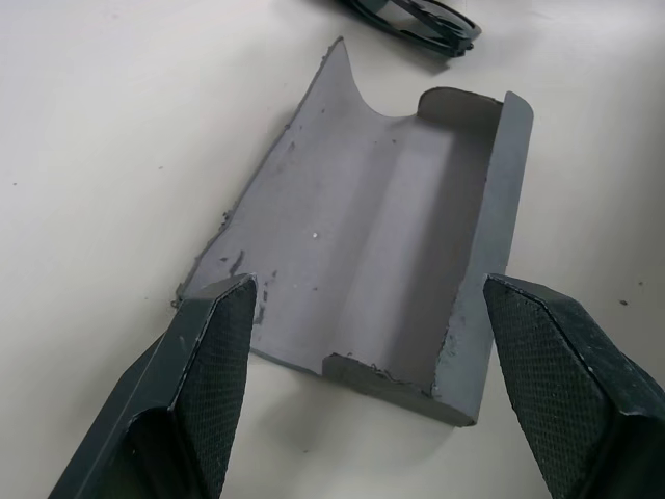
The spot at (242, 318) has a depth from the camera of 0.094 m.
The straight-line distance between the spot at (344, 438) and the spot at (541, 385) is 0.088 m.
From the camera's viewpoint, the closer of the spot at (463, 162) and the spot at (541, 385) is the spot at (541, 385).
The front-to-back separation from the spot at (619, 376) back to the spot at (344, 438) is 0.083 m.
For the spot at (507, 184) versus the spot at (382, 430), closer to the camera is the spot at (382, 430).
